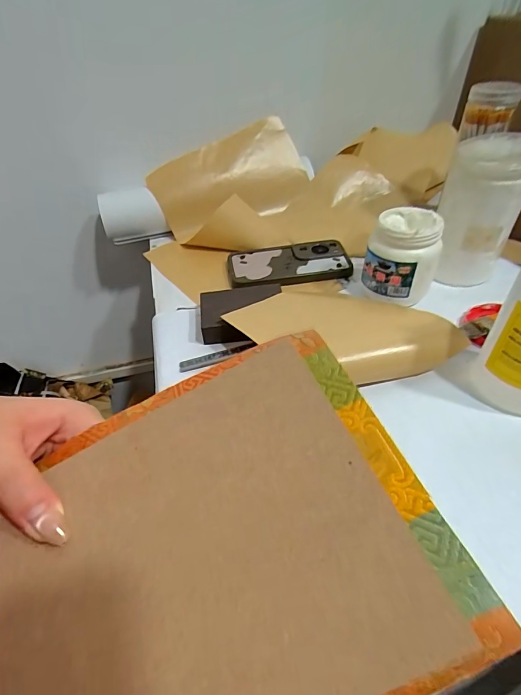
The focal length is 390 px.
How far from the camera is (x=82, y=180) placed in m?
0.564

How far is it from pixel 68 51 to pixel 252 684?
44.9cm

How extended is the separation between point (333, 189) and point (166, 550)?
0.601m

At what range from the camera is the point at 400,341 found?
38.2cm

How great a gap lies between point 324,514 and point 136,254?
60.3 centimetres

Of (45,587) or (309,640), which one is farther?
(45,587)

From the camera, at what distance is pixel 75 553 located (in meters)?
0.155

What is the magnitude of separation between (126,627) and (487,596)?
0.122 metres

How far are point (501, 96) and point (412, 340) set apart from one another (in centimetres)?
31.8

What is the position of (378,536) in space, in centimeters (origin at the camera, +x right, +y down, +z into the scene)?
(3.8, 6.2, 12.5)

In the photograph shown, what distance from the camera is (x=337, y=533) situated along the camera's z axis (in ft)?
0.422

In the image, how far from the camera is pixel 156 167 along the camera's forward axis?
0.613 metres

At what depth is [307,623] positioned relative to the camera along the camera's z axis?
0.118 meters

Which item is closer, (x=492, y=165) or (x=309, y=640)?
(x=309, y=640)

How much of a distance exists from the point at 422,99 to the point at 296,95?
34.4 centimetres

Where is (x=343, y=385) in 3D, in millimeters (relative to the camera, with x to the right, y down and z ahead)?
(36, 17, 171)

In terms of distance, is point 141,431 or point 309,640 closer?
point 309,640

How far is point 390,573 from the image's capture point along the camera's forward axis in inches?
4.68

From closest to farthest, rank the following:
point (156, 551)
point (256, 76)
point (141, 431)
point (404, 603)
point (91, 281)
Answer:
point (404, 603) → point (156, 551) → point (141, 431) → point (256, 76) → point (91, 281)

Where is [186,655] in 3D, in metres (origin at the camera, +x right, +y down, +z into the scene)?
(-0.025, 0.103, 0.122)

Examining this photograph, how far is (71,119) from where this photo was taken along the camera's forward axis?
44.4 cm

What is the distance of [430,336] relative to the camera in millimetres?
384

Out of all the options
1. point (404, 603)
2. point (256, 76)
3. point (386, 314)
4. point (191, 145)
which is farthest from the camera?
point (191, 145)
